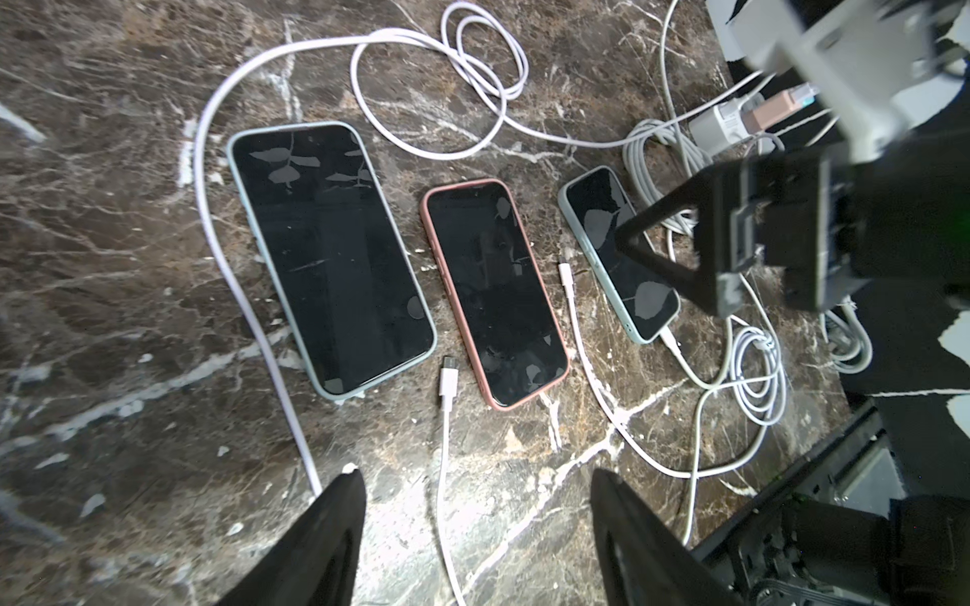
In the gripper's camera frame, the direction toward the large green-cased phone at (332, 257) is up.
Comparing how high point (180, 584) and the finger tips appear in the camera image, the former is lower.
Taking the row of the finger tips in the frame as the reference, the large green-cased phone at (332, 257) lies above it.
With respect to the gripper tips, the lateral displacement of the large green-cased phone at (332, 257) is 8.4 cm left.
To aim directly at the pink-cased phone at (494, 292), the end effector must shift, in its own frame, down.
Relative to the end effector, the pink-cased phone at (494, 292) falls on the right.
